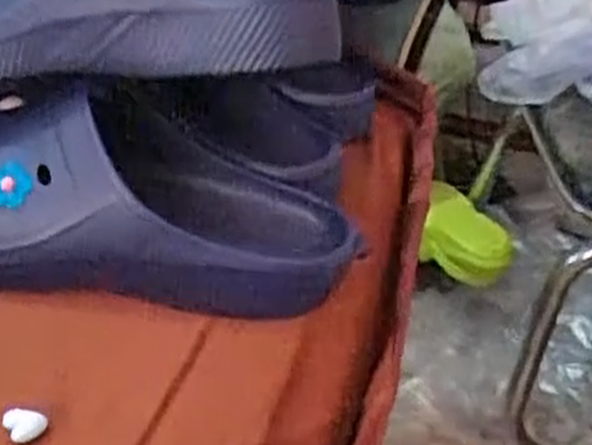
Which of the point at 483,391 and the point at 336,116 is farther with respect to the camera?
the point at 483,391

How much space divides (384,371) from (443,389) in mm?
788

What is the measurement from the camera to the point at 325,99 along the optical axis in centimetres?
63.9

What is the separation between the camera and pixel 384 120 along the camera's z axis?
68.7 centimetres

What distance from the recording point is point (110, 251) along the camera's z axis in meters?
0.48

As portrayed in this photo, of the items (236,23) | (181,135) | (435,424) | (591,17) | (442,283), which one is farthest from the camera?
(442,283)

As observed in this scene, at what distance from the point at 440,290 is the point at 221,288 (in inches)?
40.09

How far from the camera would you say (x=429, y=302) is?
1.46 m

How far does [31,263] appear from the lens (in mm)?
483

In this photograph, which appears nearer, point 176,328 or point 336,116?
point 176,328

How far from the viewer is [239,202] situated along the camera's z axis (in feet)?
1.79

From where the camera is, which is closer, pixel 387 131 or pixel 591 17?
pixel 387 131

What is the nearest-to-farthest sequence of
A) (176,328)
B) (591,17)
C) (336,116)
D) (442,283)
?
(176,328) → (336,116) → (591,17) → (442,283)

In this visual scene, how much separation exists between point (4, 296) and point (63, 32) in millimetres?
148

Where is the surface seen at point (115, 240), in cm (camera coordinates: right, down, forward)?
(-9.6, 0.9, 47.9)

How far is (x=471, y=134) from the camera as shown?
1972 mm

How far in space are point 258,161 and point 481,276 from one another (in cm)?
91.0

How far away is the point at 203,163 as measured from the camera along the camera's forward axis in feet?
1.80

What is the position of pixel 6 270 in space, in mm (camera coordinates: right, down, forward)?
(-157, 26, 486)

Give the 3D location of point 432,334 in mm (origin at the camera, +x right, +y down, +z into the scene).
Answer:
(207, 171, 1436)

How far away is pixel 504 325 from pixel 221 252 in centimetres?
106.5

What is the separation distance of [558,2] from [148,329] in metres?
0.81

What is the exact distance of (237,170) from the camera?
556 mm
